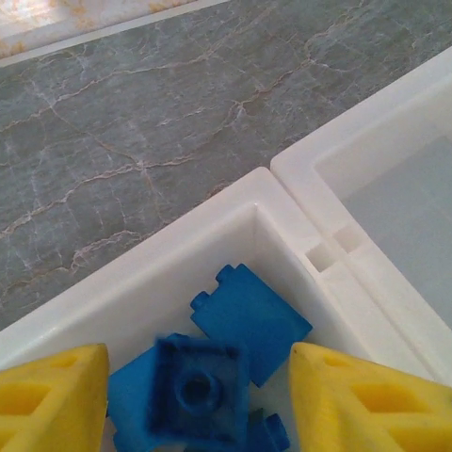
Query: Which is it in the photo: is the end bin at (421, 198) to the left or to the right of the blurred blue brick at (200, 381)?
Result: right
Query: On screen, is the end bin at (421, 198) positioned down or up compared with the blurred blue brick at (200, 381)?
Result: up
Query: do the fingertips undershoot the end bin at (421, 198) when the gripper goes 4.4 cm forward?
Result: yes
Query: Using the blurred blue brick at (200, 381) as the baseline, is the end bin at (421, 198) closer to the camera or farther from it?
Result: farther
